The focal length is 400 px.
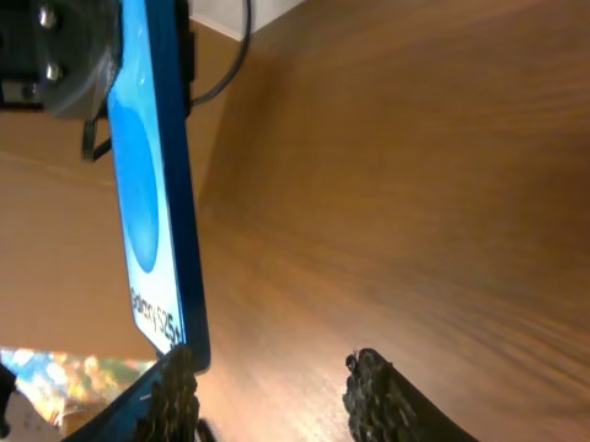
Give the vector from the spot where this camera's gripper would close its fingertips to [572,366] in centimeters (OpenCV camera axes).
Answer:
(17.1, 5.3, 15.1)

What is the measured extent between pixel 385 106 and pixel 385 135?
0.122ft

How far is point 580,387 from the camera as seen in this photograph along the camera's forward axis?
0.787 ft

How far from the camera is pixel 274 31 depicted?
0.773m

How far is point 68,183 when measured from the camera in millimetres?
813

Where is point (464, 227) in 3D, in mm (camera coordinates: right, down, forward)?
(137, 5, 329)

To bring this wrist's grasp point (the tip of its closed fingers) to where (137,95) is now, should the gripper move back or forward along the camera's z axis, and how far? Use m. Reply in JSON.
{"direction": "forward", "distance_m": 0.025}

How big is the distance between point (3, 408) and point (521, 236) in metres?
0.437

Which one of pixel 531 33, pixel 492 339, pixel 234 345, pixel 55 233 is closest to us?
pixel 492 339

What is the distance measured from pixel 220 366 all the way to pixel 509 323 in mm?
476

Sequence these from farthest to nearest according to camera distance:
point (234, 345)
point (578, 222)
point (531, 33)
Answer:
point (234, 345), point (531, 33), point (578, 222)

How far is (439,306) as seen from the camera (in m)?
0.331

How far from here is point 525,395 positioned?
0.861 feet

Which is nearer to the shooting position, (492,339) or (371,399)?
(371,399)

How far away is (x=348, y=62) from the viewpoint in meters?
0.528

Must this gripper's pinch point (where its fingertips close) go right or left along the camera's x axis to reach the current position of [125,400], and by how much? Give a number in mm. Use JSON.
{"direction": "left", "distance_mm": 24}

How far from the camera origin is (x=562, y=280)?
26.0 centimetres

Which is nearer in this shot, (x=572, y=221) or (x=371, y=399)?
(x=371, y=399)

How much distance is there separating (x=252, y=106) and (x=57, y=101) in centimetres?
63.7

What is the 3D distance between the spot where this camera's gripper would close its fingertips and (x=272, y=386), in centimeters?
44.4

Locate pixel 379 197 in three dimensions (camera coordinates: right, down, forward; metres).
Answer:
(0.088, -0.025, 0.421)

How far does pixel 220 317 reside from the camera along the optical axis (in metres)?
0.681

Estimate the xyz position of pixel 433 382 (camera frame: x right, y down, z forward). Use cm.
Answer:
(10.9, 12.8, 32.0)

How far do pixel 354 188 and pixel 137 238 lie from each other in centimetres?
34.3

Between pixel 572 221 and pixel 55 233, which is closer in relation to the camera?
pixel 572 221

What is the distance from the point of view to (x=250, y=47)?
0.872 meters

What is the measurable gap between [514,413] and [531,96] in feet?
0.743
